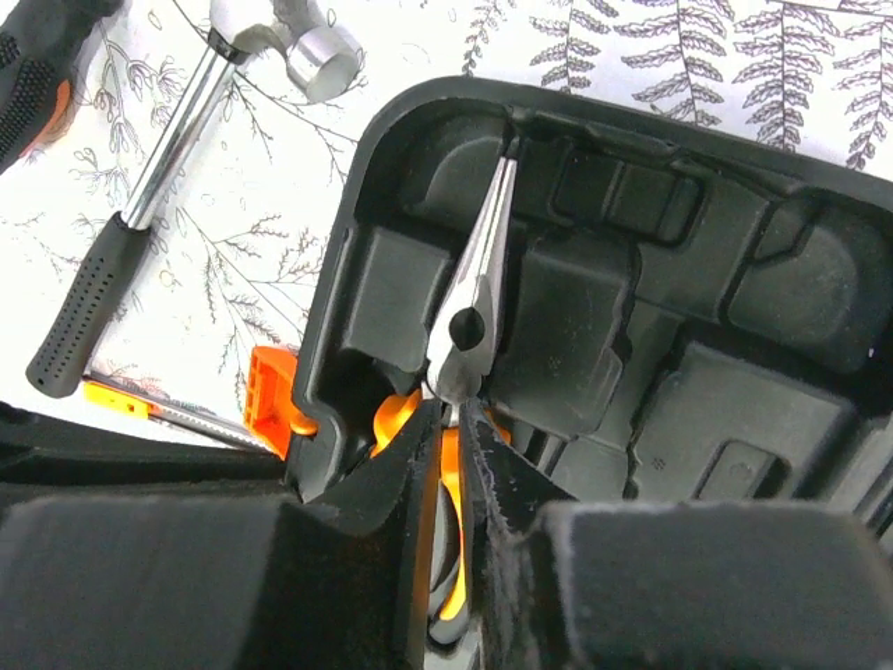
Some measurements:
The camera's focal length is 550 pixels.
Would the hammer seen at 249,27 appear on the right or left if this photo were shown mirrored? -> right
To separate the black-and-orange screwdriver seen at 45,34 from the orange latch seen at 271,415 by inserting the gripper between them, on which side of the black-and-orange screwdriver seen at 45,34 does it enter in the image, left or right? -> right
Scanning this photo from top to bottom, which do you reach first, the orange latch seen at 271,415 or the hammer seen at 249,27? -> the hammer
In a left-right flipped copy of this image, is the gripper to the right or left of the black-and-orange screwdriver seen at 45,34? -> left
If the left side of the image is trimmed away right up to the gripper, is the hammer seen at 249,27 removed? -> yes
